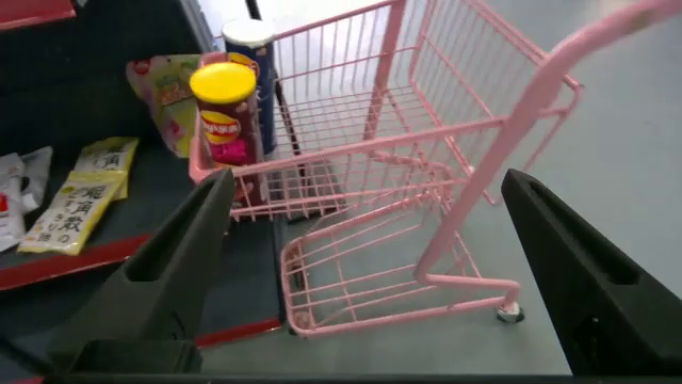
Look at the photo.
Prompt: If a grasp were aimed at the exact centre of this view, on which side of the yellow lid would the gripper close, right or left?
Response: right

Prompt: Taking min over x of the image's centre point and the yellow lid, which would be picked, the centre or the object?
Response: the object

